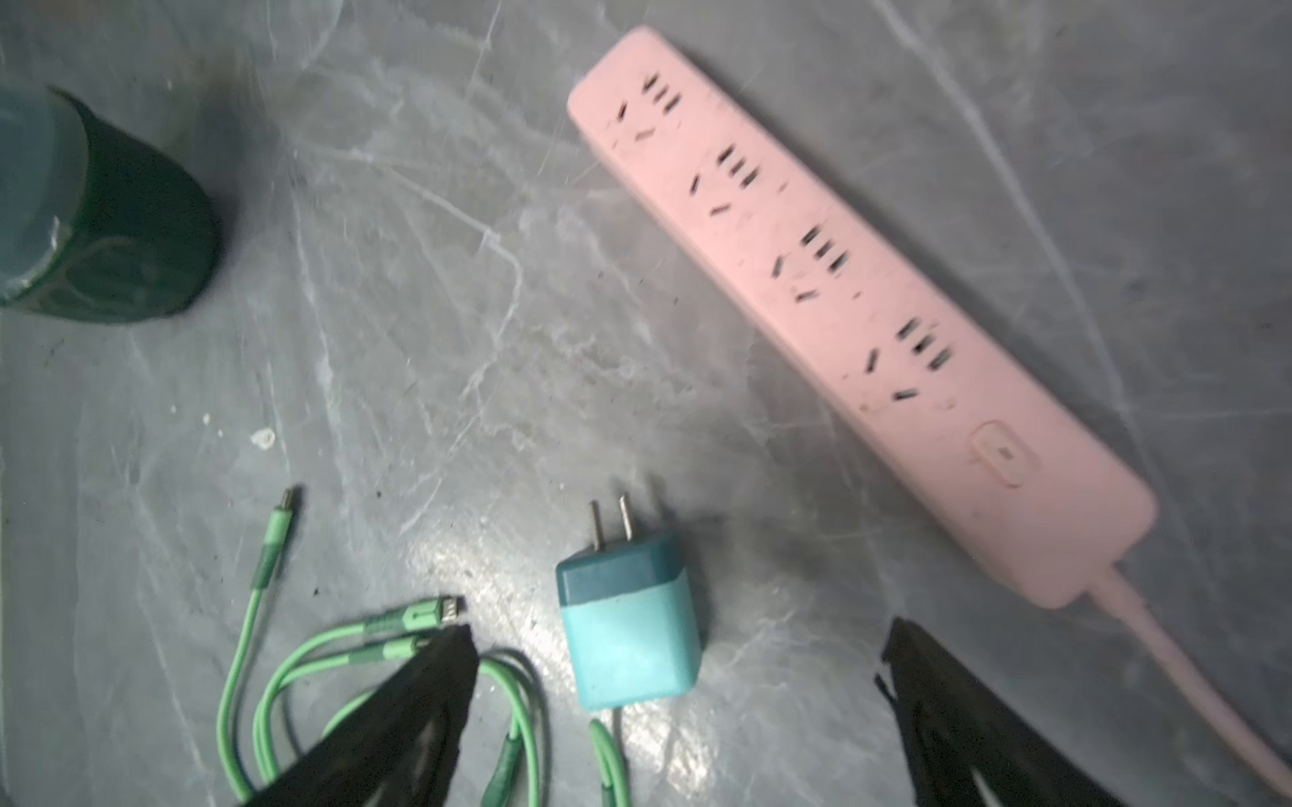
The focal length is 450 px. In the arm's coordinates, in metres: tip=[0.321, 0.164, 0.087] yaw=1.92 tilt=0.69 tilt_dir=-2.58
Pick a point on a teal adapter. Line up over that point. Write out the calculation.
Teal adapter: at (621, 584)
Spot straight below the gripper: (703, 584)
Offset right in the image ≈ -0.024 m
Offset up in the image ≈ 0.004 m
Image right, in the arm's axes = (cos(yaw), sin(yaw)) = (cos(1.92), sin(1.92)) = (-0.342, 0.940)
Image up, in the arm's axes = (-sin(yaw), cos(yaw)) = (-0.940, -0.342)
Move = offset right * image right + offset up * image up = -0.024 * (-0.342, 0.940) + 0.004 * (-0.940, -0.342) = (0.004, -0.024) m
New position = tip + move = (0.321, 0.164) + (0.004, -0.024) = (0.325, 0.140) m
Length of the move = sqrt(0.004^2 + (-0.024)^2) = 0.024 m
Lined up before the move (within 0.02 m)? 0.024 >= 0.02, so no
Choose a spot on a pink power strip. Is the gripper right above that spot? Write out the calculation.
Pink power strip: at (1016, 477)
Spot straight below the gripper: (703, 584)
Offset right in the image ≈ 0.093 m
Offset up in the image ≈ 0.035 m
Image right, in the arm's axes = (cos(yaw), sin(yaw)) = (cos(1.92), sin(1.92)) = (-0.342, 0.940)
Image up, in the arm's axes = (-sin(yaw), cos(yaw)) = (-0.940, -0.342)
Move = offset right * image right + offset up * image up = 0.093 * (-0.342, 0.940) + 0.035 * (-0.940, -0.342) = (-0.065, 0.075) m
New position = tip + move = (0.321, 0.164) + (-0.065, 0.075) = (0.256, 0.239) m
Length of the move = sqrt((-0.065)^2 + 0.075^2) = 0.099 m
Lined up (within 0.02 m)? 0.099 >= 0.02, so no
